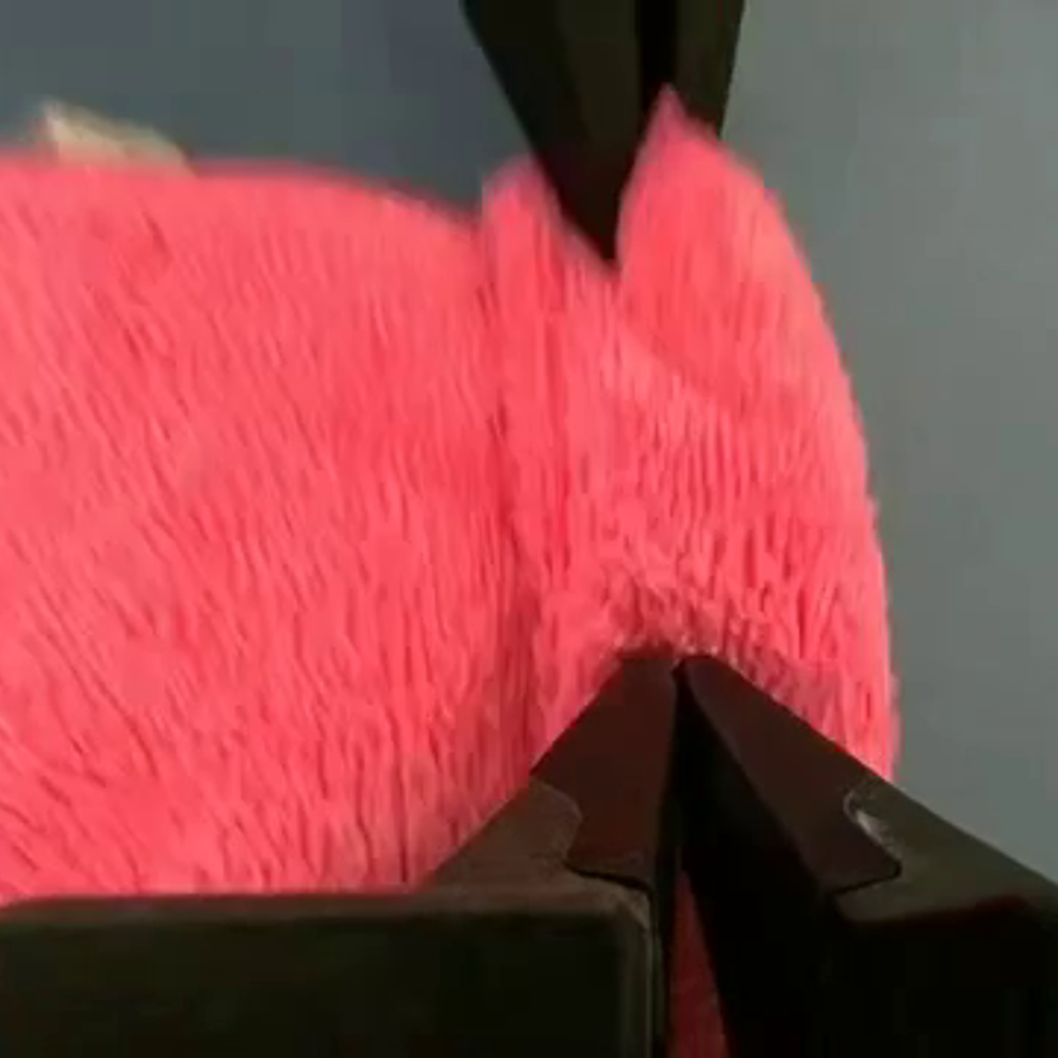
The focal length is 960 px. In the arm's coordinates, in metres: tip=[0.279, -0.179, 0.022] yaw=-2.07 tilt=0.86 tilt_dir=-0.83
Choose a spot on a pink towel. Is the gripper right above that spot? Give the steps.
Pink towel: at (186, 486)
Spot straight below the gripper: (613, 741)
Offset right in the picture ≈ -0.056 m
Offset up in the picture ≈ 0.024 m
Picture right, in the arm's axes = (cos(yaw), sin(yaw)) = (cos(-2.07), sin(-2.07)) = (-0.479, -0.878)
Picture up, in the arm's axes = (-sin(yaw), cos(yaw)) = (0.878, -0.479)
Move = offset right * picture right + offset up * picture up = -0.056 * (-0.479, -0.878) + 0.024 * (0.878, -0.479) = (0.048, 0.038) m
Goal = tip + move = (0.279, -0.179) + (0.048, 0.038) = (0.327, -0.141) m
Distance to move = sqrt(0.048^2 + 0.038^2) = 0.061 m
Lined up (within 0.02 m)? 0.061 >= 0.02, so no
